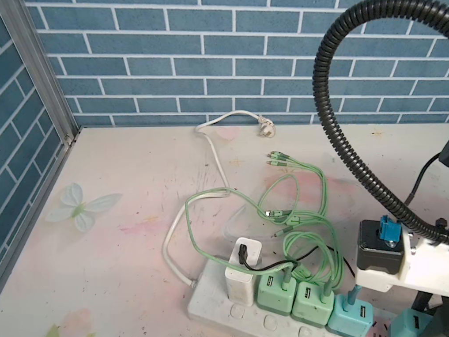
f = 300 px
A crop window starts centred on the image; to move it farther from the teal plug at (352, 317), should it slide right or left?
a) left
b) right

a

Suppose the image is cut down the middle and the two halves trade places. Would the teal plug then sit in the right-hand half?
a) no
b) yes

a

